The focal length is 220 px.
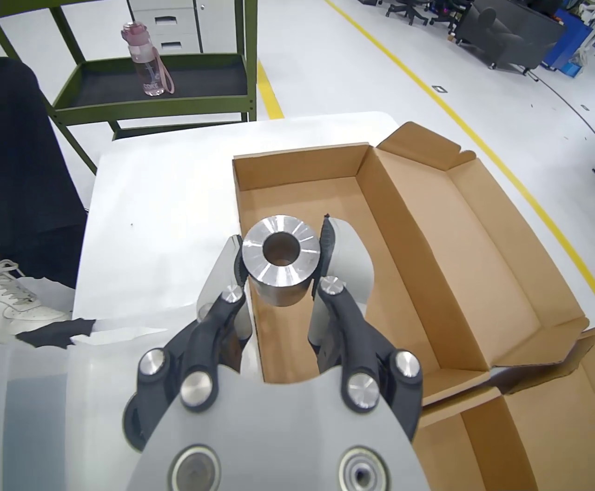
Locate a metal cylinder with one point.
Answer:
[282,265]

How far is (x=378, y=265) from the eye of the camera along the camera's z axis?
30.8cm

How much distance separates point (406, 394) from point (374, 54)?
9.058 ft

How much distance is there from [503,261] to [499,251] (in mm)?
19

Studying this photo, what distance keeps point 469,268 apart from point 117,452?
0.44m

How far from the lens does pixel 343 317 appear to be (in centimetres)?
7.7

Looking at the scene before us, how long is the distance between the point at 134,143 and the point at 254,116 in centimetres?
49.6

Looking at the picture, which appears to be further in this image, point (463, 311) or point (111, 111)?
point (111, 111)

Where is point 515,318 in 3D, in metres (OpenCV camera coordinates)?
(0.286, 0.108, 0.258)

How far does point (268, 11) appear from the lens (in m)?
2.45

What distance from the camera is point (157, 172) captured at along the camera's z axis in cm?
37.3

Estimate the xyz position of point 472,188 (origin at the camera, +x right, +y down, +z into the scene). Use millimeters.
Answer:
(333, -82, 389)

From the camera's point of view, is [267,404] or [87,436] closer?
[267,404]

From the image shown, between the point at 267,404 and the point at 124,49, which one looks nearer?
the point at 267,404

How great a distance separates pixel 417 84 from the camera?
5.921ft

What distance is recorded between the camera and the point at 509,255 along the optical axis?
1.091 ft

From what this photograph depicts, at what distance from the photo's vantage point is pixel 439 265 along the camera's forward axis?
0.24 meters

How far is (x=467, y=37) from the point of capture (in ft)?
7.73
